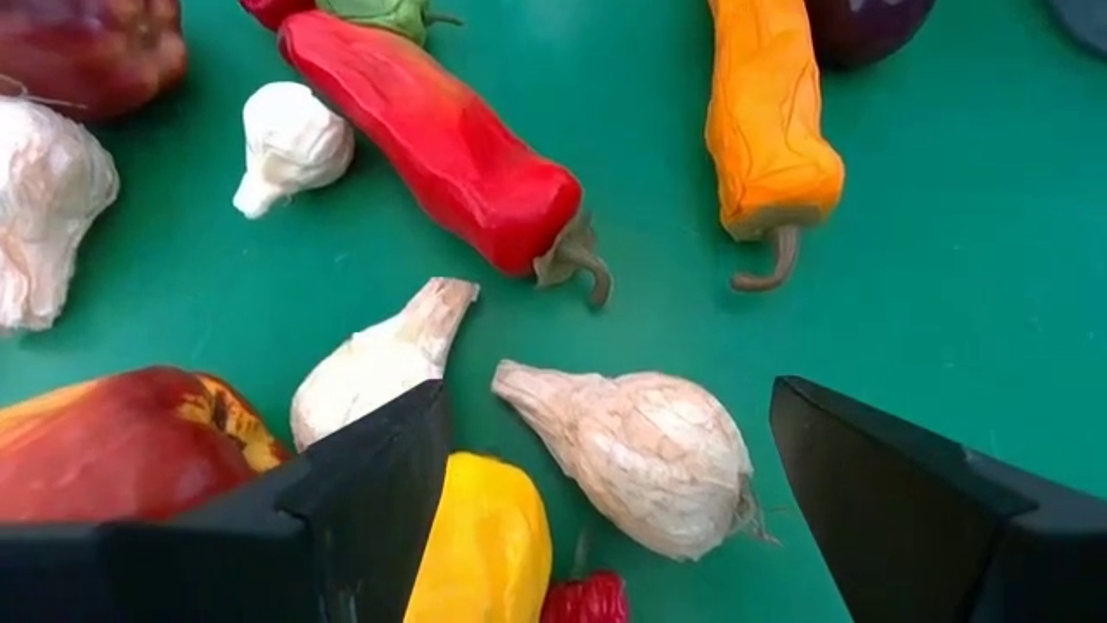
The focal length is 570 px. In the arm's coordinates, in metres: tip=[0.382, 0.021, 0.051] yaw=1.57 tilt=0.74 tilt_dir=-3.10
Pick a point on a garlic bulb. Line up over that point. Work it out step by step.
Garlic bulb: at (640, 442)
Where the gripper would land: (602, 433)
Error right in the picture: about 0.008 m
Error up in the picture: about -0.003 m
Picture right, in the arm's axes = (cos(yaw), sin(yaw)) = (cos(1.57), sin(1.57)) = (0.001, 1.000)
Picture up, in the arm's axes = (-sin(yaw), cos(yaw)) = (-1.000, 0.001)
Move = error right * picture right + error up * picture up = 0.008 * (0.001, 1.000) + (-0.003) * (-1.000, 0.001) = (0.003, 0.008) m
Goal = tip + move = (0.382, 0.021) + (0.003, 0.008) = (0.385, 0.029) m
Distance to move = sqrt(0.003^2 + 0.008^2) = 0.009 m
Already lined up (within 0.02 m)? 0.009 < 0.02, so yes
